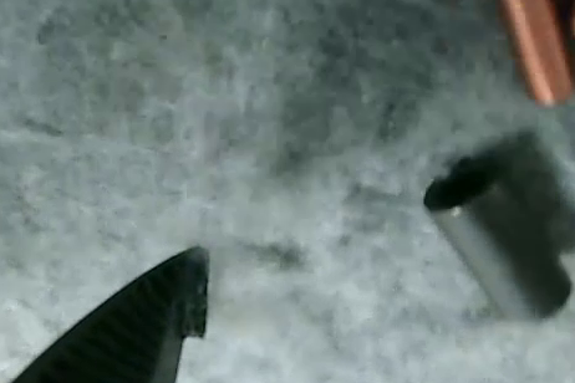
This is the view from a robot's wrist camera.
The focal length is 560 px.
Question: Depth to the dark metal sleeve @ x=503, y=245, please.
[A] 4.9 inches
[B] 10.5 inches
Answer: A

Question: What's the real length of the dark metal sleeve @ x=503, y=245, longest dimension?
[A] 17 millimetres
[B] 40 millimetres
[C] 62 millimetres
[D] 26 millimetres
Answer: B

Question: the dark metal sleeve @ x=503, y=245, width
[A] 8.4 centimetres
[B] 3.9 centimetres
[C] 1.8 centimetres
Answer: C

